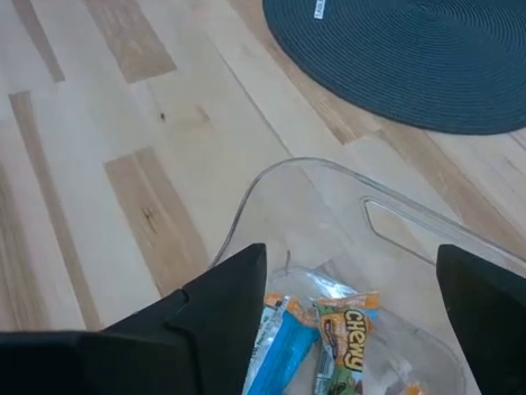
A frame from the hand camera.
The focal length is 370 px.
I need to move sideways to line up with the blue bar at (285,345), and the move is 0.030m to the left.
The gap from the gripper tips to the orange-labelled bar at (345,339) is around 0.121m.
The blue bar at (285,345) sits 0.208m from the camera.
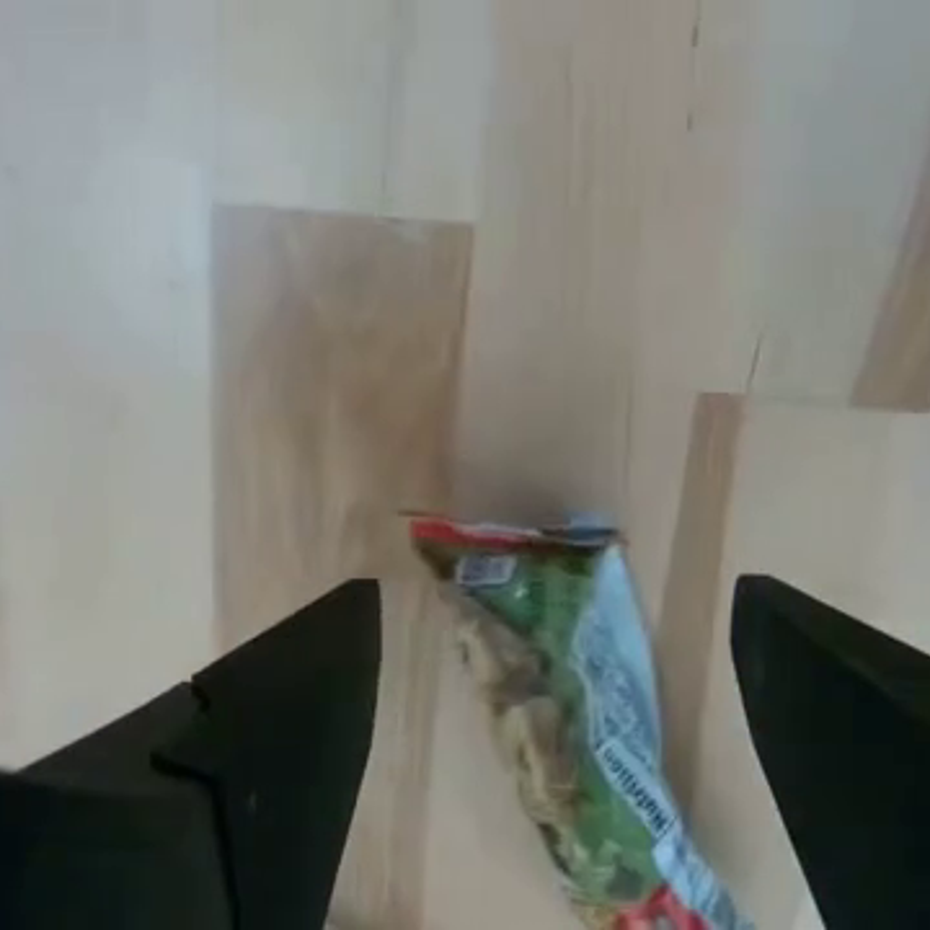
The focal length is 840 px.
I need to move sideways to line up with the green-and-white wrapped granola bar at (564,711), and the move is 0.003m to the right.
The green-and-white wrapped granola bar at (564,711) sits 0.142m from the camera.
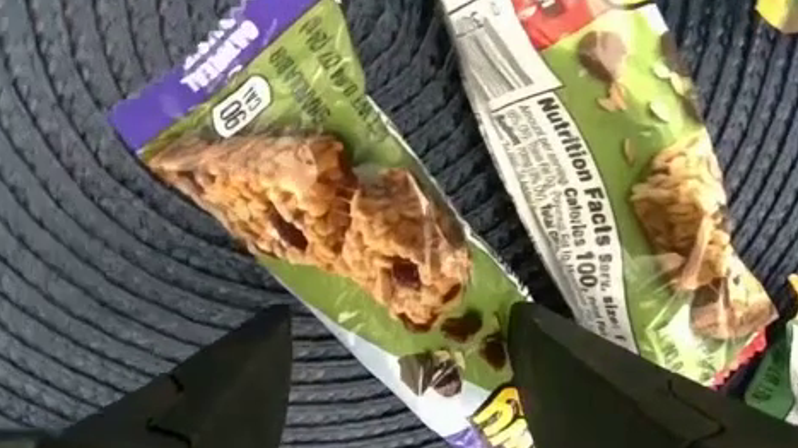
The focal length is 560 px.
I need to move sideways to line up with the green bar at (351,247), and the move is 0.011m to the left.
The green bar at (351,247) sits 0.096m from the camera.
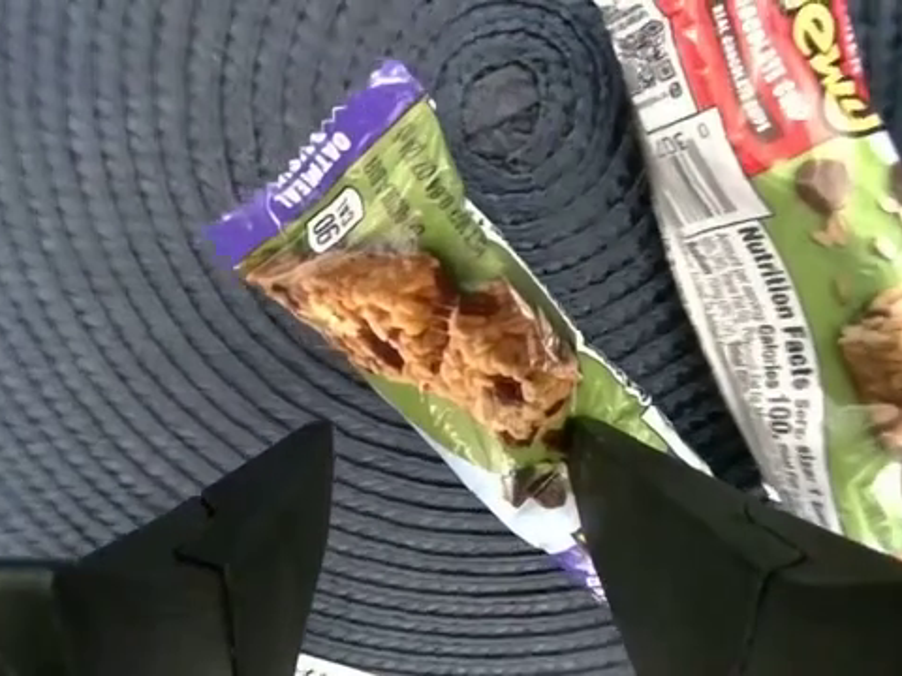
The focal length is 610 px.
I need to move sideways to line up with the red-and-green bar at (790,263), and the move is 0.050m to the right.
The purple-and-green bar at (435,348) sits 0.098m from the camera.
